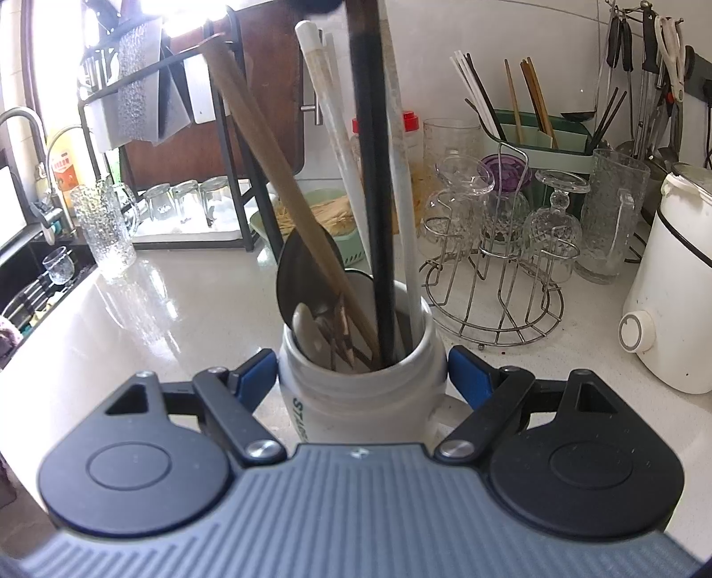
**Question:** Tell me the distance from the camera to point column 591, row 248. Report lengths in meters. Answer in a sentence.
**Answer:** The distance between the lens and point column 591, row 248 is 0.321 metres.

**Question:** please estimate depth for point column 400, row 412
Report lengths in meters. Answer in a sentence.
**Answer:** The depth at point column 400, row 412 is 0.108 metres.

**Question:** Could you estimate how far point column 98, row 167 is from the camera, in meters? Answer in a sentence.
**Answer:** From the look of it, point column 98, row 167 is 0.414 metres from the camera.

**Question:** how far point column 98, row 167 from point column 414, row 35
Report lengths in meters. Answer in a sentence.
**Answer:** The estimated distance from point column 414, row 35 to point column 98, row 167 is 0.558 metres.

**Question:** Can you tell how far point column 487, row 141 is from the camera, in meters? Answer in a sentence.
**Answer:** Seen from the camera, point column 487, row 141 lies at a depth of 0.374 metres.

